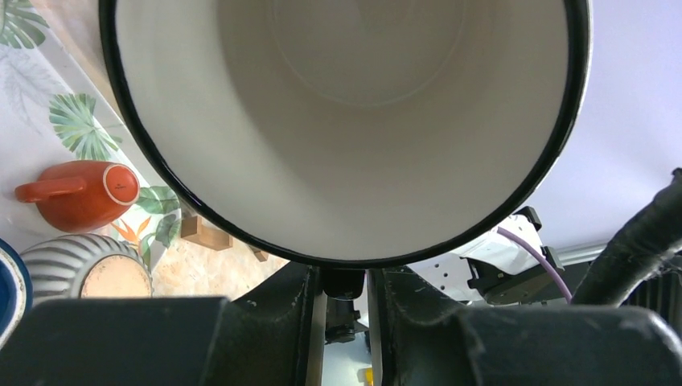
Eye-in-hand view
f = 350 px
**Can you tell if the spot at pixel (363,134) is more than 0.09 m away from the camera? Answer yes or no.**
yes

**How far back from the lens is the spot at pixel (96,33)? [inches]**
15.5

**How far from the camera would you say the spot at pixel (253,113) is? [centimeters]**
11.0

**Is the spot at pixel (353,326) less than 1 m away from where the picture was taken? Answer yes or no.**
yes

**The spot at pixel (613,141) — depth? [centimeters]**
73.2

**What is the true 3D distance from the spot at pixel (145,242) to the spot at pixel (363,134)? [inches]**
13.9

